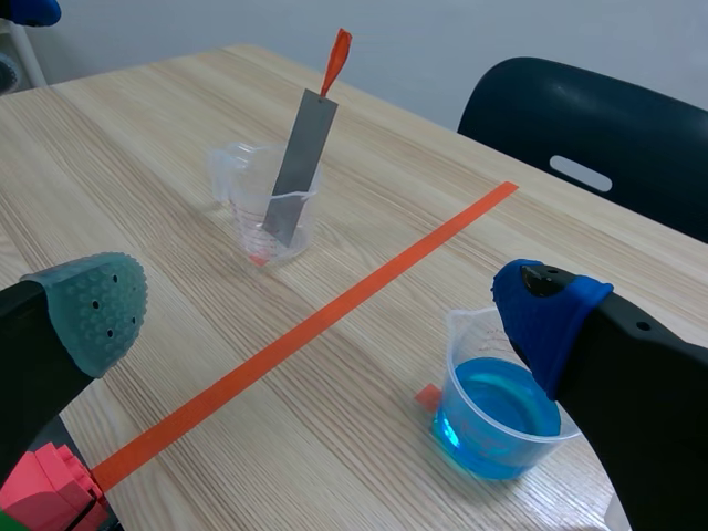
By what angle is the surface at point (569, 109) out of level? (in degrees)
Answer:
77
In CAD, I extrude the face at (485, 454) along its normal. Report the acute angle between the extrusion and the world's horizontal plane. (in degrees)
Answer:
1
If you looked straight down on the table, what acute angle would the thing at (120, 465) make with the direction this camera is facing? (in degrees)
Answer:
42
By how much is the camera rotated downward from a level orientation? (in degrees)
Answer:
44
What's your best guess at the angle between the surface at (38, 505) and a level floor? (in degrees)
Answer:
69
